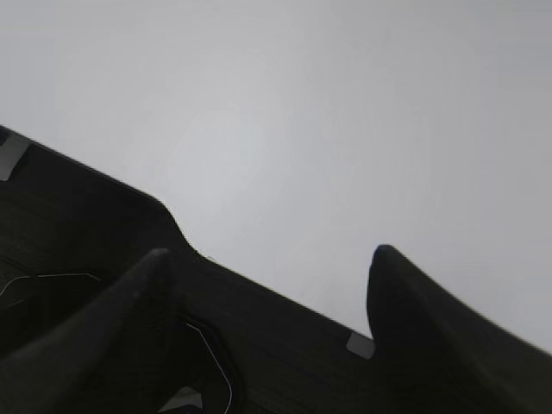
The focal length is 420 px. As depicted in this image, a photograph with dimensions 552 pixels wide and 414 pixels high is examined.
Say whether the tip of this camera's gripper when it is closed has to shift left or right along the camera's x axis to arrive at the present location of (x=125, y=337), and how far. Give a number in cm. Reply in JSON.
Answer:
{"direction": "left", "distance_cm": 2.9}

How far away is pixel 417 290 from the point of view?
9.2cm

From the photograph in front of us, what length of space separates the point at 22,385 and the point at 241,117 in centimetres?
29.1

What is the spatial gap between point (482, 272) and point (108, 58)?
33.5 centimetres

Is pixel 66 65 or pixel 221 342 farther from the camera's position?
pixel 221 342

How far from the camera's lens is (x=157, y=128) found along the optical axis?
13.19 inches

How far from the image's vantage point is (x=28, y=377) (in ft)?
0.211

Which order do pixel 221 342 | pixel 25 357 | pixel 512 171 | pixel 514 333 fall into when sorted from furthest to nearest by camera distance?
pixel 221 342, pixel 512 171, pixel 514 333, pixel 25 357

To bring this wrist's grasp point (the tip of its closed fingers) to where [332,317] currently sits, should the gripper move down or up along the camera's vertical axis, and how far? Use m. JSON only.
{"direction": "down", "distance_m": 0.062}

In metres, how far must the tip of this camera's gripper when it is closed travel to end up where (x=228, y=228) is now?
0.193

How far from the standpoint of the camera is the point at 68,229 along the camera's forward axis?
981 millimetres

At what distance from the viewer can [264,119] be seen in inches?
13.34

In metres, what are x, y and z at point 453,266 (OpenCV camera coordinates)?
(0.125, 0.054, 0.304)

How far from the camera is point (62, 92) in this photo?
34.3cm

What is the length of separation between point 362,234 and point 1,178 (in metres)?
1.002

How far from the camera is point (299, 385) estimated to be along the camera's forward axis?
90.2cm

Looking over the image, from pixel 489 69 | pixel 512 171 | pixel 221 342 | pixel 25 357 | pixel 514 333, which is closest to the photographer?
pixel 25 357

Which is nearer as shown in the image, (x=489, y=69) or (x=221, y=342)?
(x=489, y=69)

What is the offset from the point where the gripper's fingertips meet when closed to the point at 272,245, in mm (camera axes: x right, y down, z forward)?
(-3, 14, 186)

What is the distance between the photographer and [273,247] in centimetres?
30.7

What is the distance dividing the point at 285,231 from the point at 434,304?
22.5 cm

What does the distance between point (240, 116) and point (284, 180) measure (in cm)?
6.5

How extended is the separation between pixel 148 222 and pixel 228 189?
724 mm

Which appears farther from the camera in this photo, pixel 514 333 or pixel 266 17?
pixel 266 17

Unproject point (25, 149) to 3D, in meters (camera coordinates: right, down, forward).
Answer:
(-0.613, -0.101, 1.038)

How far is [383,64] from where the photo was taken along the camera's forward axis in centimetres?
35.6

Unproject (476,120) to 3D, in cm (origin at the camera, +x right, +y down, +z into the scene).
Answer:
(15.9, -5.7, 34.0)
